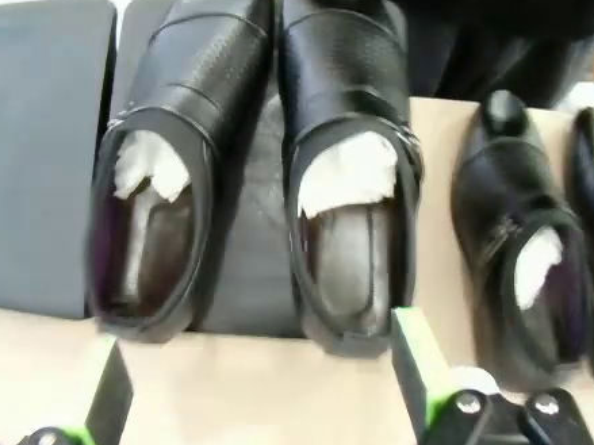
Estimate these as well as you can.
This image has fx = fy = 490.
What's the camera depth reading for the matte-black stand at column 4, row 152?
=> Around 12.9 inches.
Could you estimate how far the point at column 389, row 52 is from the camera?
=> About 11.3 inches from the camera.
Let me know the depth of the point at column 137, row 352.
=> Its depth is about 14.9 inches.
How much farther off is the point at column 256, row 399 than the point at column 525, row 376?
=> 2.3 inches farther.
Quick one: the point at column 152, row 302 or the point at column 161, row 4, which is farther out from the camera?
=> That's the point at column 161, row 4.
how far apart the matte-black stand at column 4, row 152 and the point at column 406, row 199
=> 11.6 inches
What's the spatial distance between the point at column 389, row 52 and the point at column 525, row 376?
=> About 9.4 inches, straight-line.
Find out if the point at column 406, row 199 is farther than 7 inches from the camera
Return a boolean.
=> True
